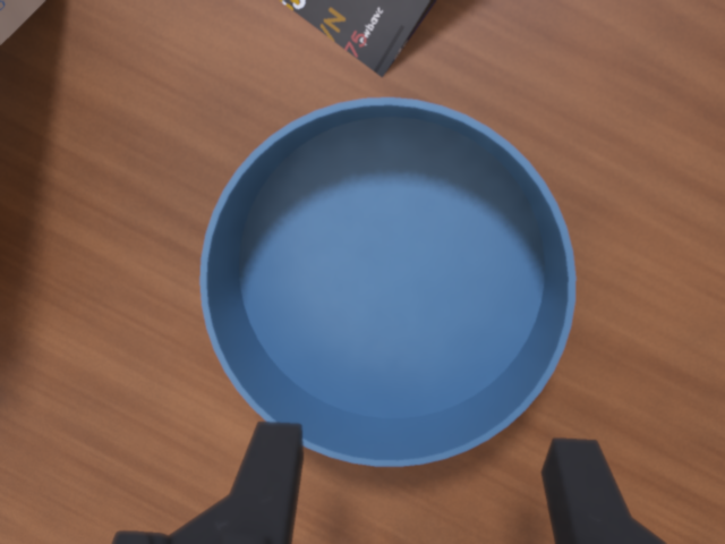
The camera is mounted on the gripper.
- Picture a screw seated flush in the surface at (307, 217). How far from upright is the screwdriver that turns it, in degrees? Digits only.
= 0
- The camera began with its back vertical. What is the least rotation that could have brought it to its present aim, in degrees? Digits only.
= 78
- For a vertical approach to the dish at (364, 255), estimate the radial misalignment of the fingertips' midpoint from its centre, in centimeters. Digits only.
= 2.3
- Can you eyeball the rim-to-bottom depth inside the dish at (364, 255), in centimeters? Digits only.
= 2.1
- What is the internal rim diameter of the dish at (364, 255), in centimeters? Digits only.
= 7.7
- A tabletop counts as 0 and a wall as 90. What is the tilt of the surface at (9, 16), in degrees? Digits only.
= 90
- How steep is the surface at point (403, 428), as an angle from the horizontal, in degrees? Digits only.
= 85
